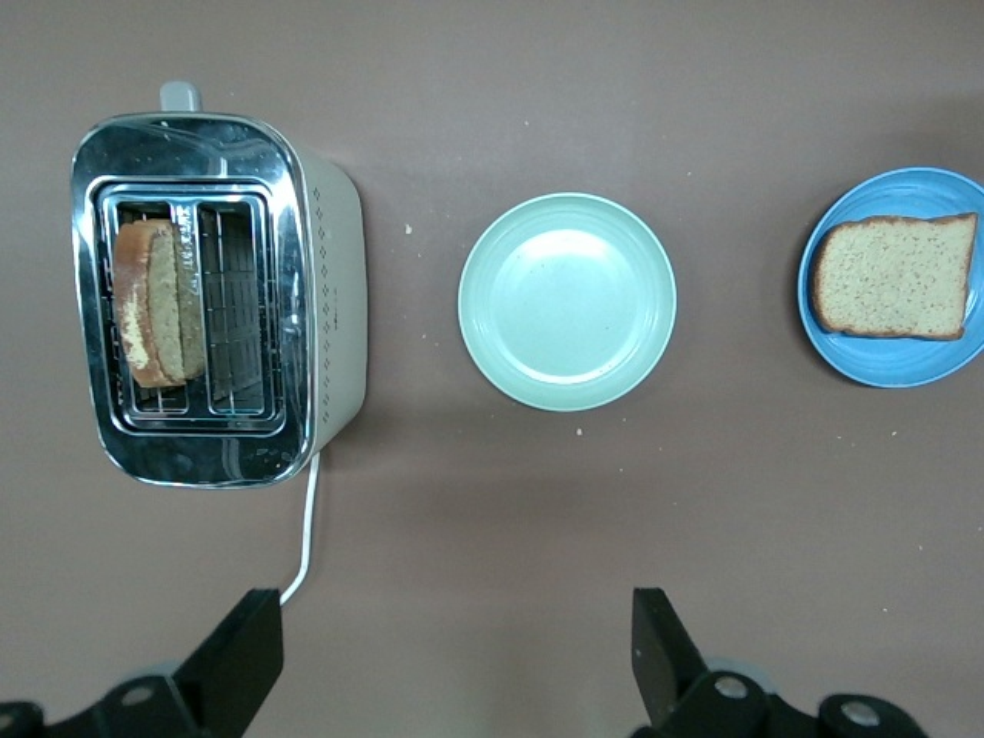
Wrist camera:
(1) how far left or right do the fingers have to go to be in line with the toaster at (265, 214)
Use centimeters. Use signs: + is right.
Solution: -13.8
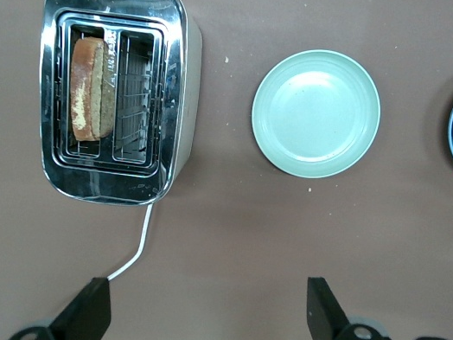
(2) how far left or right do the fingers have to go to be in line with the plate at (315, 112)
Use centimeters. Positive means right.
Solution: 14.5
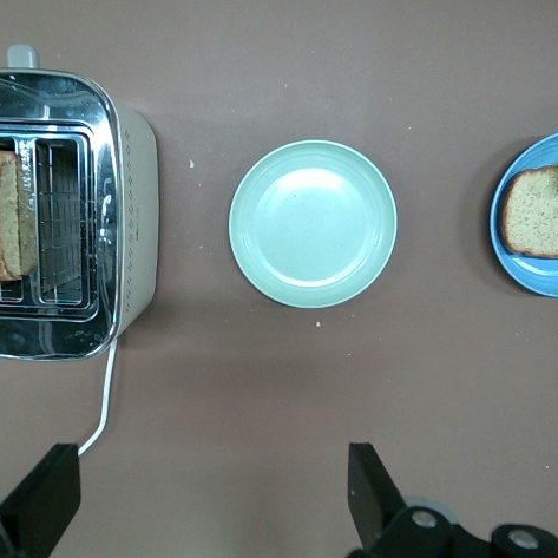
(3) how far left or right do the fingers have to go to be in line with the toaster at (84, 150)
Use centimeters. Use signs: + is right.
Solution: -12.2
